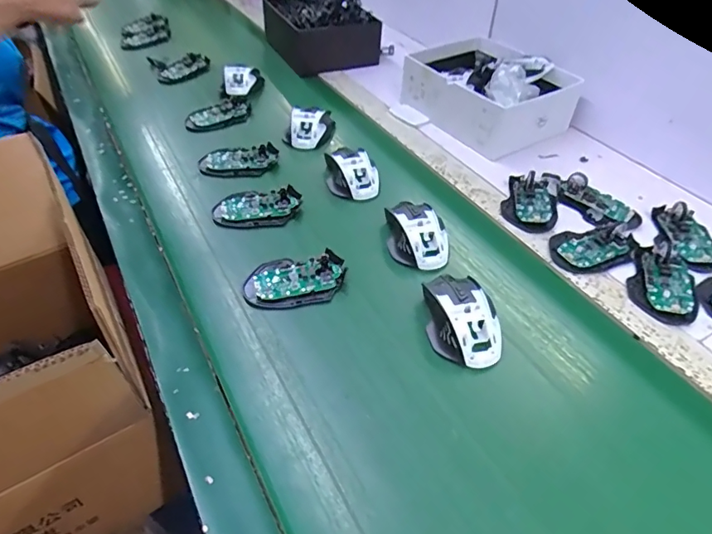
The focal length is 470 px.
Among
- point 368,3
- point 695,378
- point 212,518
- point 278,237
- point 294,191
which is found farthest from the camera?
point 368,3

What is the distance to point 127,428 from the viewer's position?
0.520 meters

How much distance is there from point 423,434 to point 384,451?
0.135ft

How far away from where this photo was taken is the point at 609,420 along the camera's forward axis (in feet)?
1.457

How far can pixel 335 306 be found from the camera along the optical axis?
529mm

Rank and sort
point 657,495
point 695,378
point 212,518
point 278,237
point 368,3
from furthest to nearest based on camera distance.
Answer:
point 368,3 > point 278,237 > point 695,378 > point 657,495 > point 212,518

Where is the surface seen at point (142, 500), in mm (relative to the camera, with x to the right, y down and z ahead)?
(-279, 305, 620)

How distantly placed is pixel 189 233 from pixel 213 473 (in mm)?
325

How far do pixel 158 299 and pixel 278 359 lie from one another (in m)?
0.172

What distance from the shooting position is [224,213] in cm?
62.8

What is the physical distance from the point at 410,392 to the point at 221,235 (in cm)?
32.1

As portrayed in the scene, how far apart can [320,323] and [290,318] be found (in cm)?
3.3

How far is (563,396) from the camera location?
45.8cm

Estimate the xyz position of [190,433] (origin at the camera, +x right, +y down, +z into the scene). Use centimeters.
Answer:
(-14.6, 14.6, 41.8)

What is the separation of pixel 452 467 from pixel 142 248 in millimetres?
447

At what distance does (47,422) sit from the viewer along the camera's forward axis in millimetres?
438

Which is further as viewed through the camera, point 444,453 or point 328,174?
point 328,174

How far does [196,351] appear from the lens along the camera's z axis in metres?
0.488

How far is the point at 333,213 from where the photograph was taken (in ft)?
2.098

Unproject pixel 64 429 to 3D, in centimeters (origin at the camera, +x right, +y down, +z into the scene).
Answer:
(-28.2, 15.6, 45.9)

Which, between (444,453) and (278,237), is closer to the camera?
(444,453)

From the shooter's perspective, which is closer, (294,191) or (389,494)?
(389,494)

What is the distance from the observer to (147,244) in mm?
609
